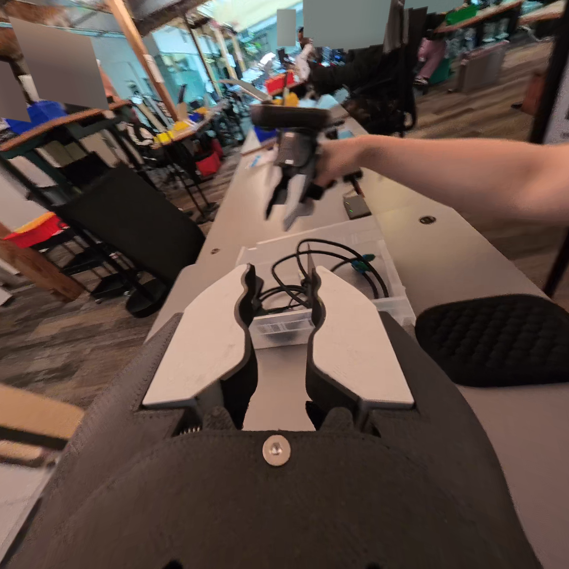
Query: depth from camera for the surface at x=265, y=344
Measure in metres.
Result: The surface at x=265, y=344 has a depth from the camera of 0.432 metres.
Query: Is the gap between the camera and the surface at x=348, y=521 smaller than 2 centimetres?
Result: No
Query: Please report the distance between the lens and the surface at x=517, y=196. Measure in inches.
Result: The surface at x=517, y=196 has a depth from the camera of 12.6 inches.
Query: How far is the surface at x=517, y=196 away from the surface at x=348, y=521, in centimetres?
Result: The actual distance between the surface at x=517, y=196 and the surface at x=348, y=521 is close to 44.0 centimetres.
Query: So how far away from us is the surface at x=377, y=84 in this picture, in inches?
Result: The surface at x=377, y=84 appears at a camera distance of 58.4 inches.
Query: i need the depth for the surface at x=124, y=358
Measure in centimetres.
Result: In camera coordinates, the surface at x=124, y=358 has a depth of 160.7 centimetres.
